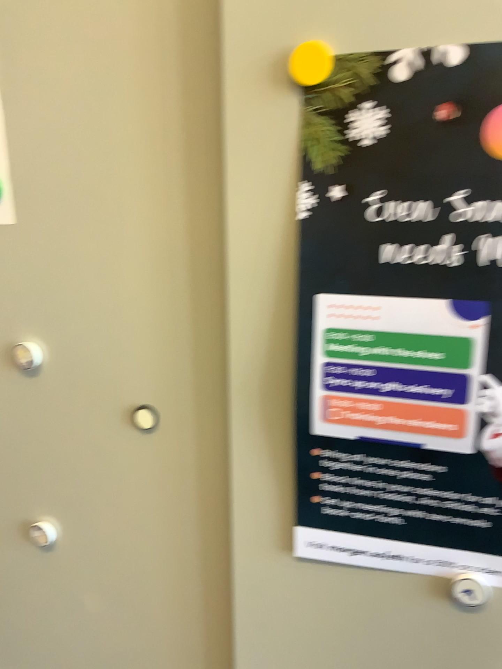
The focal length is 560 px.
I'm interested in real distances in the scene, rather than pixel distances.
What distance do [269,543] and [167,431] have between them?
15 centimetres

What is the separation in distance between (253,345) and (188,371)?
0.07m

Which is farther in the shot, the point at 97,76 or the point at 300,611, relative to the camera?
the point at 300,611

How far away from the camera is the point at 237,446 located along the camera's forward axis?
1.69 ft

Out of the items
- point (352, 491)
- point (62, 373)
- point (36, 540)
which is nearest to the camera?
point (352, 491)

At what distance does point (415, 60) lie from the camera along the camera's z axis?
391mm

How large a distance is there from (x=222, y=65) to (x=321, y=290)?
0.20m

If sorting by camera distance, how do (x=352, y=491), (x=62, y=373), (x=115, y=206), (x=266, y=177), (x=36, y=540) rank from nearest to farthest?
1. (x=266, y=177)
2. (x=352, y=491)
3. (x=115, y=206)
4. (x=62, y=373)
5. (x=36, y=540)

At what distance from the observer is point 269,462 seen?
1.66 ft

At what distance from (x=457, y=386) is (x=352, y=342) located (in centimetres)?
9

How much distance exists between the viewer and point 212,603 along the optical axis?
0.60 m

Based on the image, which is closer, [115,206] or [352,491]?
[352,491]

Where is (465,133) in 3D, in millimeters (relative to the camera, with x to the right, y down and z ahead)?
(151, -136, 392)

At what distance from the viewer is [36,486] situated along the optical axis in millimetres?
631

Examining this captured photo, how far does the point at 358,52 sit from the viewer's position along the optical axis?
41 centimetres

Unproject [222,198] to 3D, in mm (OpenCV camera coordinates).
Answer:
(-24, -109, 476)

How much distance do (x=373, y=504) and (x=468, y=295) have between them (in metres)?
0.20

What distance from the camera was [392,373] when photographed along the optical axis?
1.45 ft

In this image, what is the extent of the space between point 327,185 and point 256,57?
0.11 metres

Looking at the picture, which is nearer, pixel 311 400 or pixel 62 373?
pixel 311 400

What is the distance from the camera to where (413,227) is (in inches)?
16.3

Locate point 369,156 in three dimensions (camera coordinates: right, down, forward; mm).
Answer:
(88, -127, 417)

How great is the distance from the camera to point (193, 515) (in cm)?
57
